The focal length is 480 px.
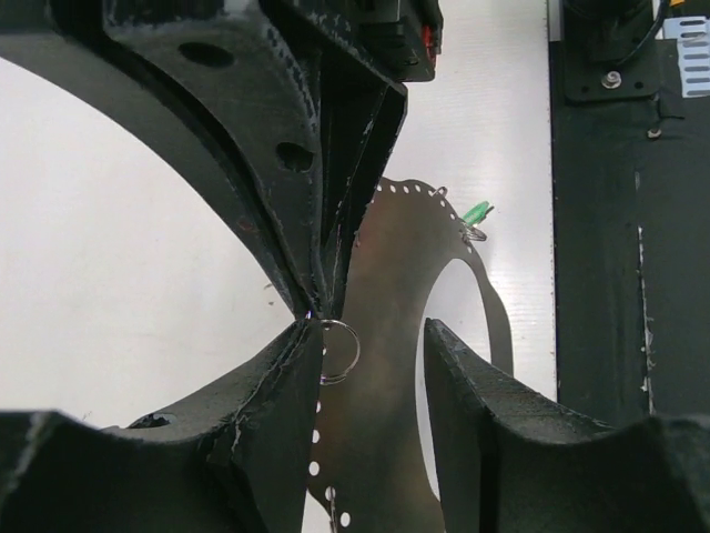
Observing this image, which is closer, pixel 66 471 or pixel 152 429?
pixel 66 471

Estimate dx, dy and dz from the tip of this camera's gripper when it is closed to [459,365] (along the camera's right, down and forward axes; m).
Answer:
(0.017, 0.001, -0.048)

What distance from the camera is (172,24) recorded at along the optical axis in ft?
0.247

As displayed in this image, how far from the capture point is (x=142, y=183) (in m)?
0.497

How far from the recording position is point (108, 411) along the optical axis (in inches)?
17.62

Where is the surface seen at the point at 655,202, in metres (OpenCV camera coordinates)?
(0.230, -0.049, 0.357)

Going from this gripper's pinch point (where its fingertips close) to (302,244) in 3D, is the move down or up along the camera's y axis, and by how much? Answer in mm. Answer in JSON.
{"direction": "up", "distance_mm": 26}

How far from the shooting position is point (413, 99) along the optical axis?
16.93 inches

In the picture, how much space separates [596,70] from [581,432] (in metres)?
0.403

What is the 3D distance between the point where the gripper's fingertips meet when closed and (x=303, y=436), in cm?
4.3

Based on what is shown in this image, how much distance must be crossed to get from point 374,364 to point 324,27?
0.403 ft

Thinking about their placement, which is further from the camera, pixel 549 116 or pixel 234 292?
pixel 234 292

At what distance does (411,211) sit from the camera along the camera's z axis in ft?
0.743

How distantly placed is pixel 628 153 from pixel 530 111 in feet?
0.277

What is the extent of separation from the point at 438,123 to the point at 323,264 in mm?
309

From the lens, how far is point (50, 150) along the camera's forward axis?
54.5 cm

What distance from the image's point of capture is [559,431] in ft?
0.214

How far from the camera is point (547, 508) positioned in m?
0.051

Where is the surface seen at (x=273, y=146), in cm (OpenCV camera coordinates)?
(-1.7, -2.6, 10.4)

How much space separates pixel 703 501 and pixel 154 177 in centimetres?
52.7

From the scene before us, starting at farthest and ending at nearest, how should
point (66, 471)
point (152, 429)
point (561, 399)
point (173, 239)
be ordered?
point (173, 239), point (561, 399), point (152, 429), point (66, 471)

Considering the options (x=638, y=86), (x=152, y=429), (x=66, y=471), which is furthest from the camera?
(x=638, y=86)

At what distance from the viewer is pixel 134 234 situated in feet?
1.592

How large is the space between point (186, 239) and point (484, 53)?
32.1cm

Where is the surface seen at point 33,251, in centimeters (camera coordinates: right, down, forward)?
(-33.9, -1.6, 51.9)

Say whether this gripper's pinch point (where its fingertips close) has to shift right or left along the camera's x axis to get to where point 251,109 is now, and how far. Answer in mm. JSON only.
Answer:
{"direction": "left", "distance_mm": 25}

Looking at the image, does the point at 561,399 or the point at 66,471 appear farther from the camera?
the point at 561,399
